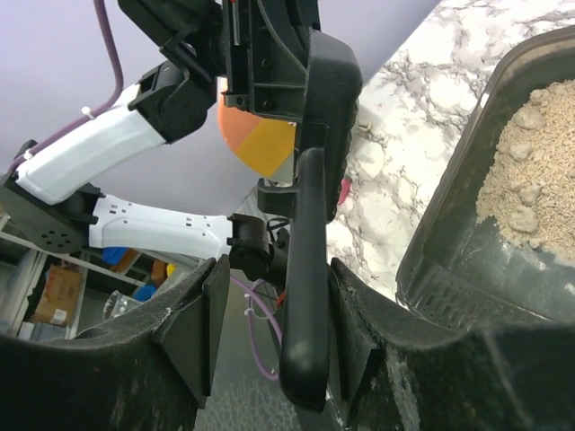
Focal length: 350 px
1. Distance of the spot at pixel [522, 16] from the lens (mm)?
524 mm, roughly.
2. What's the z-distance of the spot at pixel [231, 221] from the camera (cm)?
I'd estimate 55.2 cm.
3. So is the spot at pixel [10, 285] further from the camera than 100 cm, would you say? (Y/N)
Y
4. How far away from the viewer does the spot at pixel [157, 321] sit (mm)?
It's roughly 81 mm from the lens.
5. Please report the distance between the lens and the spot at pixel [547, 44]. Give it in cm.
34.7 cm, roughly.
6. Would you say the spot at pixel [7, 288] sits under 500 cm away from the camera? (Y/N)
Y
